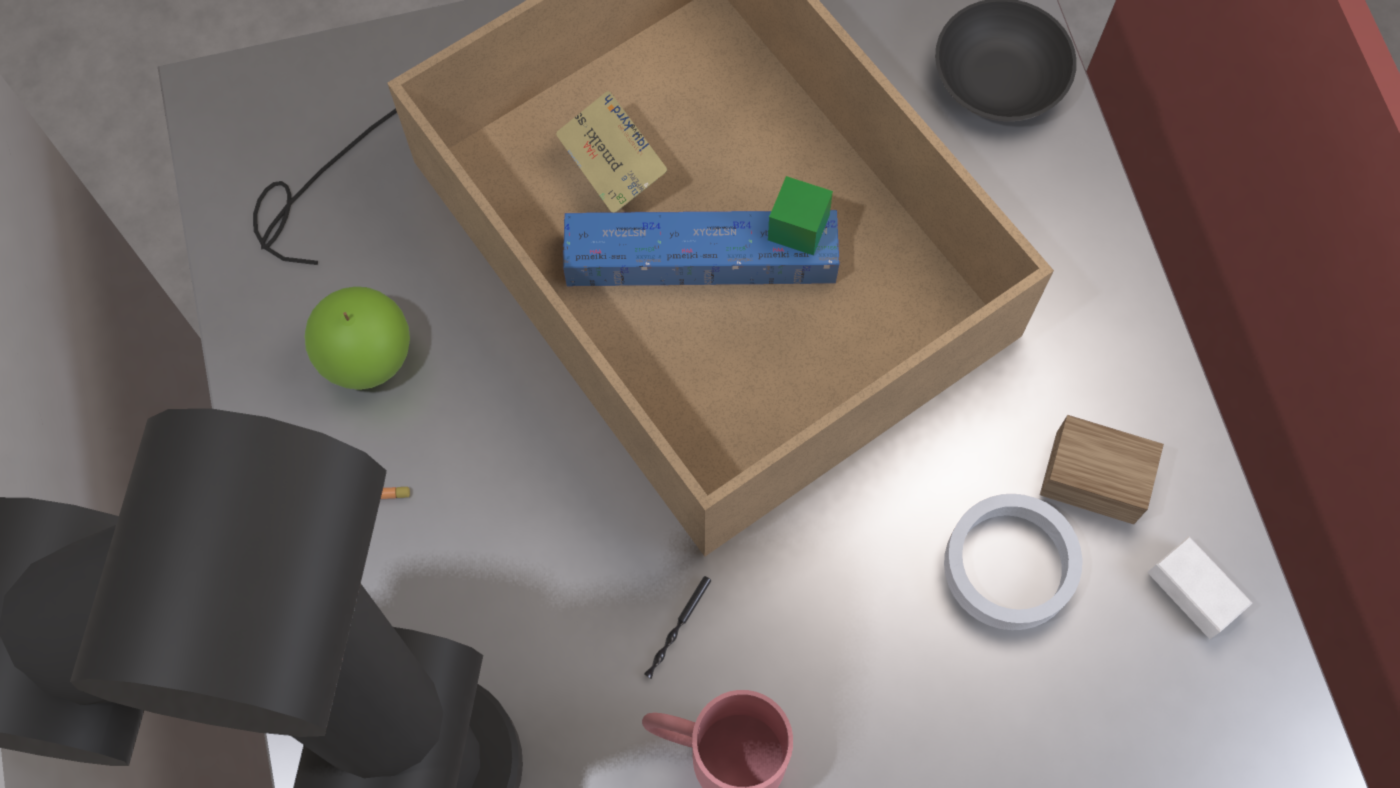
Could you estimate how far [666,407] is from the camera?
3.982 feet

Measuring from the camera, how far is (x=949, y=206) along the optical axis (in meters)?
1.196

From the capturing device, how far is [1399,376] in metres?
1.266

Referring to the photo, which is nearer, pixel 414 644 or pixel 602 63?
pixel 414 644

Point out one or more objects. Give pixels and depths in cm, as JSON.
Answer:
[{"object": "box", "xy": [689, 250], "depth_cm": 122.0}, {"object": "mug", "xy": [732, 740], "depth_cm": 112.6}]

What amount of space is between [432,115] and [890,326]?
38.8 centimetres

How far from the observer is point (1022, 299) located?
113.7 cm

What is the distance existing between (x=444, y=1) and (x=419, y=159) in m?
1.261

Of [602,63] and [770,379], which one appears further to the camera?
[602,63]

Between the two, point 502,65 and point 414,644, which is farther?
point 502,65

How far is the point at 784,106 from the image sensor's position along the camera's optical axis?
1.305 metres

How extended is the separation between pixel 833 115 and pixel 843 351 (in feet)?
0.652

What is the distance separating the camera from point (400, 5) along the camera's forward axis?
7.992 ft

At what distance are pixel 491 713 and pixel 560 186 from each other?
16.70 inches

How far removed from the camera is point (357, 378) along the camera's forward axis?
117.6cm

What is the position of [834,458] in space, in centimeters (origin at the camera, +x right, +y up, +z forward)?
(9.8, -4.7, 117.8)

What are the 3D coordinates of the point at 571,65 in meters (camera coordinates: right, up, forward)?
(-0.104, 0.266, 1.304)

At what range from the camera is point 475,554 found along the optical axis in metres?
1.177
